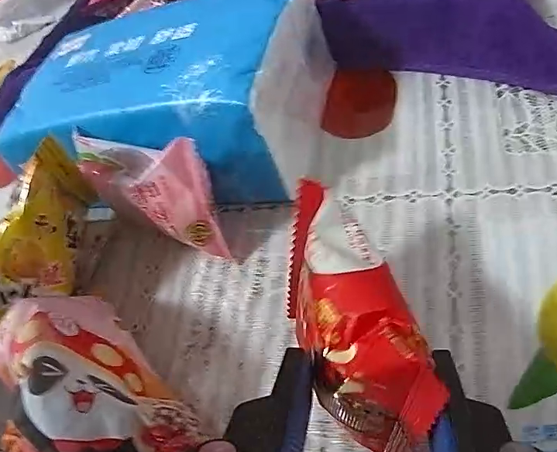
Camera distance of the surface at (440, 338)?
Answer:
14.1 cm
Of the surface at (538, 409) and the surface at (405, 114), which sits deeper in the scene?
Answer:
The surface at (405, 114)
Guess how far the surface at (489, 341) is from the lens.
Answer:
13.4 cm
